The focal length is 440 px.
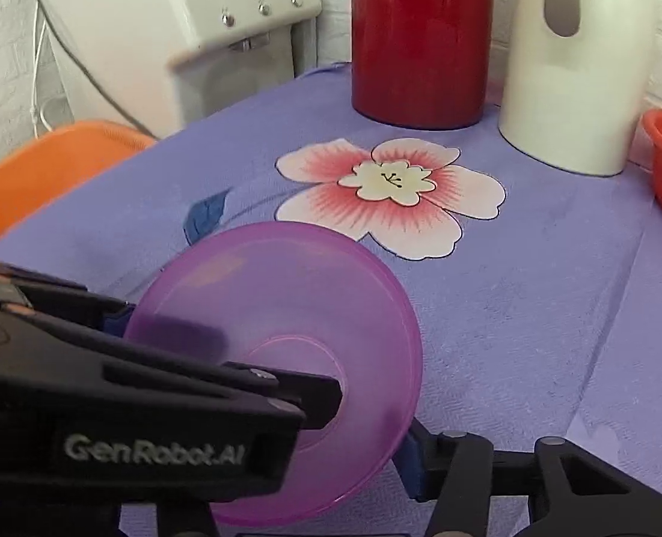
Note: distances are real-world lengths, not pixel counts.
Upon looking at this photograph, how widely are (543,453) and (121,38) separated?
0.602 metres

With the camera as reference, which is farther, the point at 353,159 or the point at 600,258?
the point at 353,159

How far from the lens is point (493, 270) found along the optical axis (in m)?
0.240

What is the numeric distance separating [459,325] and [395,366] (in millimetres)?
106

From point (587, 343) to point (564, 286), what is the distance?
4.1 centimetres

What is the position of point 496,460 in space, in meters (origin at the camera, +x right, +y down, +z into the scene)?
(0.036, 0.041, 0.085)

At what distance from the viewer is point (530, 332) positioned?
0.677 ft

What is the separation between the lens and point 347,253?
12.6 cm

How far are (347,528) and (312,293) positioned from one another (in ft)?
0.287

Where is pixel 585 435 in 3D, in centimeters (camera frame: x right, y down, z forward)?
(11.1, 7.0, 16.3)

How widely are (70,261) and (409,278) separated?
0.213 metres

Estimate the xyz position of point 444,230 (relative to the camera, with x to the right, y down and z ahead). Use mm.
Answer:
(68, -24, 266)

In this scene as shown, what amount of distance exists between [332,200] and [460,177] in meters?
0.096

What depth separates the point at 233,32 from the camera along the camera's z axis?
0.442 metres

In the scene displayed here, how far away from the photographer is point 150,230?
0.277 m

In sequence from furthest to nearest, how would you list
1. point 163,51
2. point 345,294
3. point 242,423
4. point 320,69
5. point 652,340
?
1. point 320,69
2. point 163,51
3. point 652,340
4. point 345,294
5. point 242,423

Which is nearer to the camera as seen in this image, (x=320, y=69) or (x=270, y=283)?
(x=270, y=283)

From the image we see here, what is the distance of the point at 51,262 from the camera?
0.849 ft

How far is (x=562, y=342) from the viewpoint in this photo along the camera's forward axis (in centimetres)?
20.1

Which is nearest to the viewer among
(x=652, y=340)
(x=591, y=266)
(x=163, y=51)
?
(x=652, y=340)

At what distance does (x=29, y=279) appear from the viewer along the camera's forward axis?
120mm

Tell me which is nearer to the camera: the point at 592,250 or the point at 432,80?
the point at 592,250

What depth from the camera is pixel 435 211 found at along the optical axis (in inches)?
11.01
